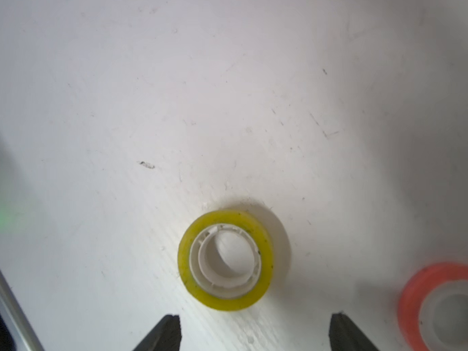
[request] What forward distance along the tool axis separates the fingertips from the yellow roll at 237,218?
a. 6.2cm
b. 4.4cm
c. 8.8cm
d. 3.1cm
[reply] d.
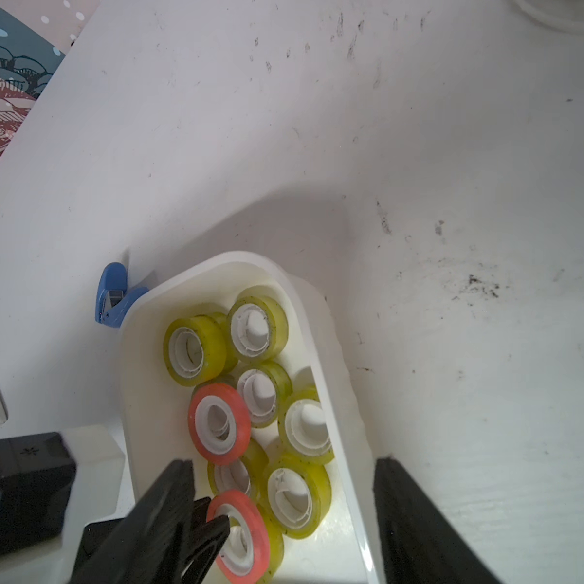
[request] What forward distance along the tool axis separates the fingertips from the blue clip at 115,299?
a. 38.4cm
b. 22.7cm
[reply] b.
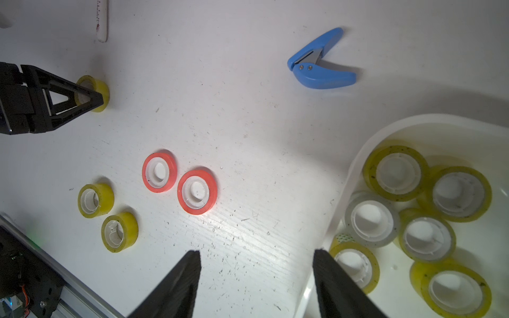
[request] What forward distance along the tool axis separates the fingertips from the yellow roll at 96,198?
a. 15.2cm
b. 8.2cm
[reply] a.
